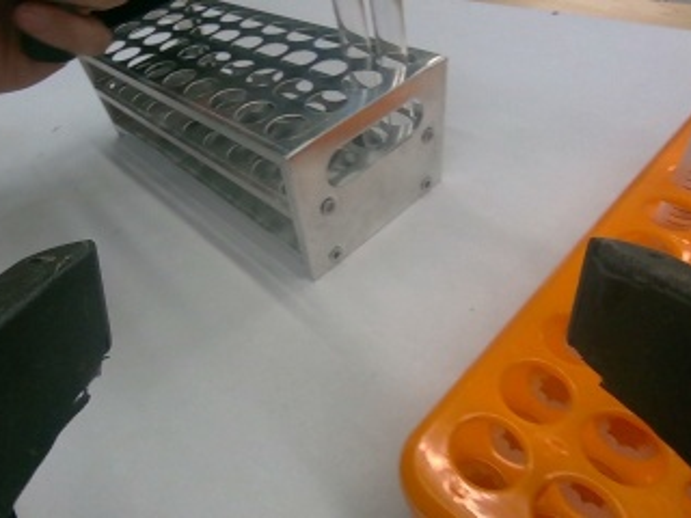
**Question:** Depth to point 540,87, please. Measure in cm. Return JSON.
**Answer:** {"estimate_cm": 33.3}

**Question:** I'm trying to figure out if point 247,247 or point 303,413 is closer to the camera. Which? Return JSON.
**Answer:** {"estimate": "point 303,413"}

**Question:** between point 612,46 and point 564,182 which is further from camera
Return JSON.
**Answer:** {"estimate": "point 612,46"}

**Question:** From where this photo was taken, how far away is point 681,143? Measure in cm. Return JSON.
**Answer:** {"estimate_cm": 19.9}

